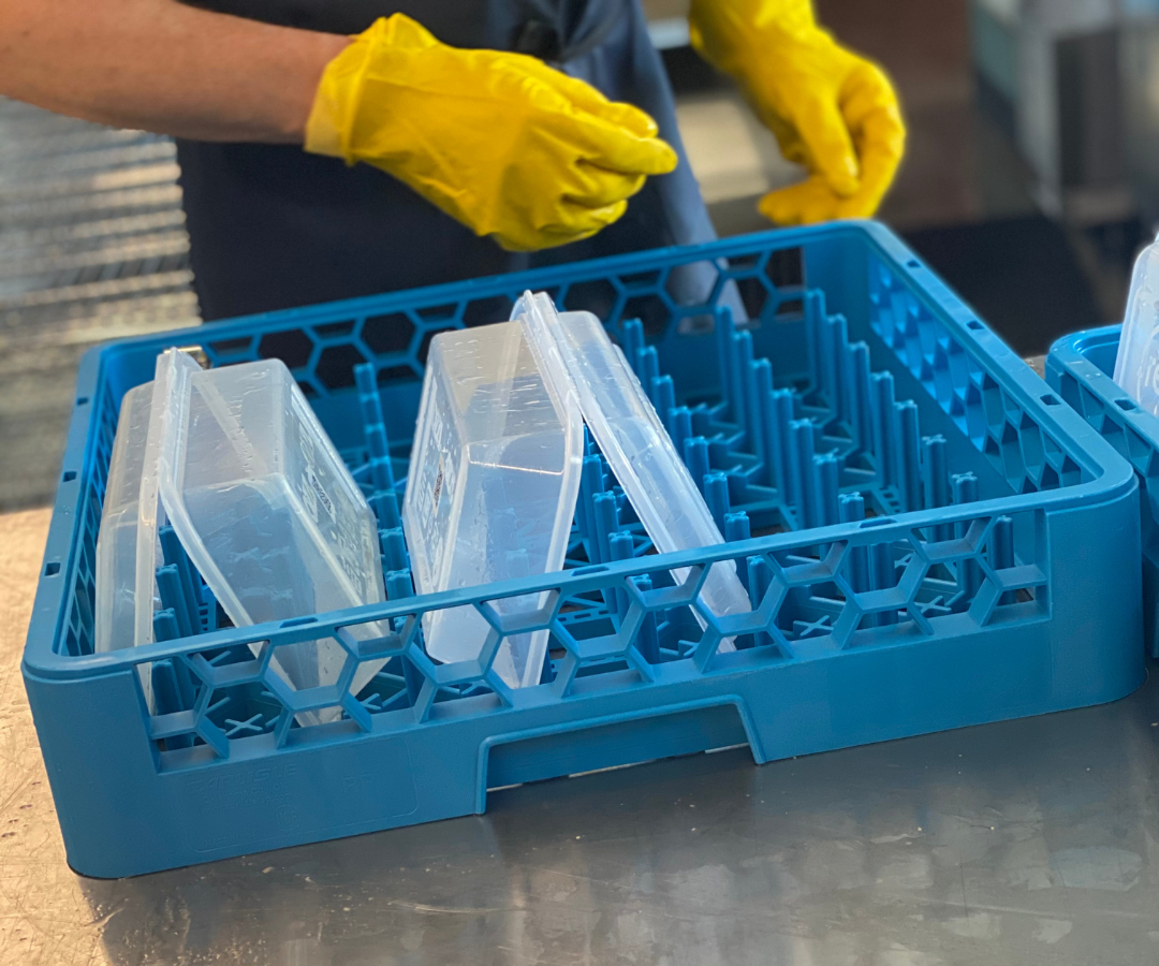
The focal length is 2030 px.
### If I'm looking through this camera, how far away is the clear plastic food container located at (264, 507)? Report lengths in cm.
91.7

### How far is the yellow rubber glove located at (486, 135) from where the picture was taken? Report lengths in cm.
112.1

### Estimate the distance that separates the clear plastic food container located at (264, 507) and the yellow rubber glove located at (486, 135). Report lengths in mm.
301

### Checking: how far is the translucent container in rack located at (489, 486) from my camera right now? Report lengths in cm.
92.0

